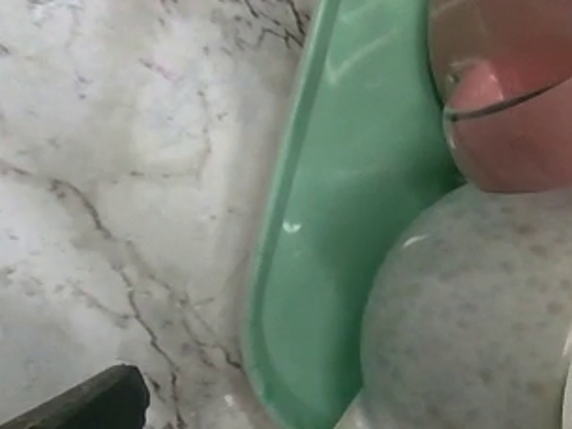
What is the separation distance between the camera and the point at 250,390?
0.21m

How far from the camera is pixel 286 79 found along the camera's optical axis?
8.34 inches

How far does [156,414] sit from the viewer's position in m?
0.20

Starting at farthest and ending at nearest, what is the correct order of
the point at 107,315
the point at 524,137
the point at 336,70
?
the point at 336,70 > the point at 107,315 > the point at 524,137

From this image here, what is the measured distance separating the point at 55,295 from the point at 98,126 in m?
0.04

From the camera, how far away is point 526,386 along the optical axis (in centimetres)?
14.0

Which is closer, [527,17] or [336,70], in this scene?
[527,17]

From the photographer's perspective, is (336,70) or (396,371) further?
(336,70)

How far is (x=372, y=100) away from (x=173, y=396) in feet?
0.33

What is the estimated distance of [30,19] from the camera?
187 millimetres

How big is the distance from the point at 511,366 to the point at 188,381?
95mm

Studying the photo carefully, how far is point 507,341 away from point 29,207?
117 mm

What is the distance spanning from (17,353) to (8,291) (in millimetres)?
15

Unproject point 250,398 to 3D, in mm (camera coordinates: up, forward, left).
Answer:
(-53, 211, 10)

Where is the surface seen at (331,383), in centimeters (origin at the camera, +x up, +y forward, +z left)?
(-5.0, 21.8, -1.3)

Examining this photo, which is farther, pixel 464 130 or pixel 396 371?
pixel 396 371

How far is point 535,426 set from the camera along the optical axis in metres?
0.14

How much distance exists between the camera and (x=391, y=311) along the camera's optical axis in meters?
0.18

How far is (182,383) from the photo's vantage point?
20.4 cm

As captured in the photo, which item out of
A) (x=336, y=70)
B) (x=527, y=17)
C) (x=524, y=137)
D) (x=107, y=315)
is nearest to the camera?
(x=524, y=137)

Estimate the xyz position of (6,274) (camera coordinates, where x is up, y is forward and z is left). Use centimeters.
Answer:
(-1.5, 18.7, 6.6)

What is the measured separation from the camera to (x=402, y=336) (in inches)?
6.87

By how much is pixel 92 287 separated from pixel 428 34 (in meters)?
0.12
